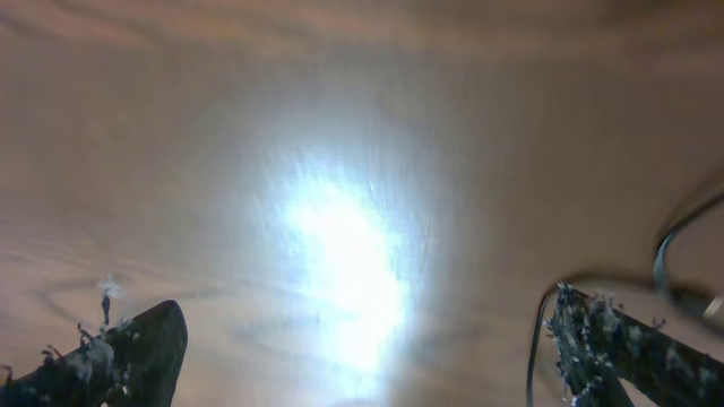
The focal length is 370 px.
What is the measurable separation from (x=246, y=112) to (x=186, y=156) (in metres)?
0.056

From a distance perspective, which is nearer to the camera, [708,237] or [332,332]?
[708,237]

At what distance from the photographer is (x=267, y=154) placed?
0.232 m

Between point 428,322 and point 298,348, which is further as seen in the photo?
point 298,348

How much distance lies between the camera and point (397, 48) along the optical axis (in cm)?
19.4

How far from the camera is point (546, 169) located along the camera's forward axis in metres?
0.207

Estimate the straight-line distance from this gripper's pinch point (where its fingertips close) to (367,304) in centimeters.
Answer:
17.9

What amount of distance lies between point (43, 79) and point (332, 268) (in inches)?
8.92

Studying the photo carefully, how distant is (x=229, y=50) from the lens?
20.9cm

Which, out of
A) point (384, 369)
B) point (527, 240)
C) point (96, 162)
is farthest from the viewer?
point (384, 369)

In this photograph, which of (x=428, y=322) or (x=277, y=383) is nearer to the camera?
(x=428, y=322)

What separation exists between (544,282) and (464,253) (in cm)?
5.5

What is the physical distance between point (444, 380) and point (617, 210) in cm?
17.6

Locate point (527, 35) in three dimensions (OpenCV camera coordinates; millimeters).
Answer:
(84, -83, 182)

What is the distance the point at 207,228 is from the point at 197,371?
158 millimetres

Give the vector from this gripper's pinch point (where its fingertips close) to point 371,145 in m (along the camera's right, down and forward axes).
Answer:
(0.008, -0.069, 0.124)

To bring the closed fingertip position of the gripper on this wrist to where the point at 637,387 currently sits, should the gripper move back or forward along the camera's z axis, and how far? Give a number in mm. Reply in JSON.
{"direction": "back", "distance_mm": 28}

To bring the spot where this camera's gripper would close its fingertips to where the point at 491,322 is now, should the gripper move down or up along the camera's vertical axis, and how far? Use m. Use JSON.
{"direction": "down", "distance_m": 0.050}

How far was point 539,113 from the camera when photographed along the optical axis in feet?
0.642

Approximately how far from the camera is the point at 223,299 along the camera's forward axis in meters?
0.291

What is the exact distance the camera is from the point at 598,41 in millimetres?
178

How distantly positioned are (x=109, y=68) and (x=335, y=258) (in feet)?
0.616

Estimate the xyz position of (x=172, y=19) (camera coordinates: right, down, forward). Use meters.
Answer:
(-0.106, -0.104, 0.207)

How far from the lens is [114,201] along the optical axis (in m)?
0.269

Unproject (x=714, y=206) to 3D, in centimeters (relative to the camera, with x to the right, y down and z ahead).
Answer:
(19.5, 0.2, 20.0)

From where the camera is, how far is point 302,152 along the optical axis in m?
0.228

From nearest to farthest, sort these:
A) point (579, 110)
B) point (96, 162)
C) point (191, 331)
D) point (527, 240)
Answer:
point (579, 110)
point (527, 240)
point (96, 162)
point (191, 331)
